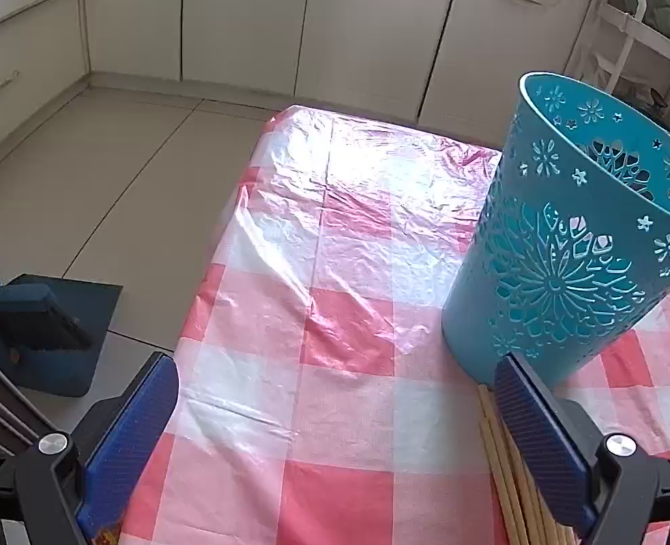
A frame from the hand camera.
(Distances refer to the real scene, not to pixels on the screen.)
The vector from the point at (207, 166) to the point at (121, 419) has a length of 103 cm.
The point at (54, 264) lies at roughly 74 cm from the camera.
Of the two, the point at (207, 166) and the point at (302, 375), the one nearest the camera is the point at (302, 375).
